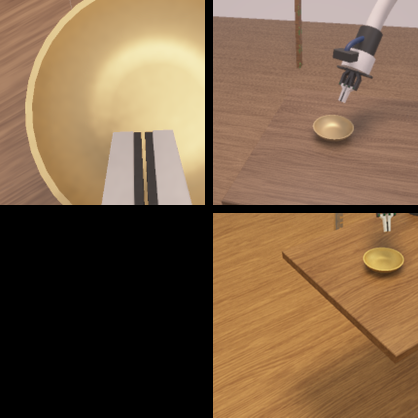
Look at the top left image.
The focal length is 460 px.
1. Estimate depth: the bowl located at (164, 82).
(A) 224 mm (B) 478 mm (C) 1021 mm (D) 105 mm
A
2. Estimate depth: the surface at (59, 176).
(A) 301 mm (B) 205 mm
B
3. Depth to the surface at (128, 82), please.
(A) 130 mm (B) 225 mm
B
4. What's the 3D distance the surface at (59, 176) to the bowl located at (164, 82)?
(A) 109 mm (B) 67 mm
B
5. Taking depth into account, what's the distance between the surface at (128, 82) and the surface at (8, 80)?
(A) 61 mm (B) 36 mm
A
6. So how far away from us is the surface at (8, 80) in this picture?
(A) 234 mm (B) 454 mm (C) 121 mm (D) 881 mm
A
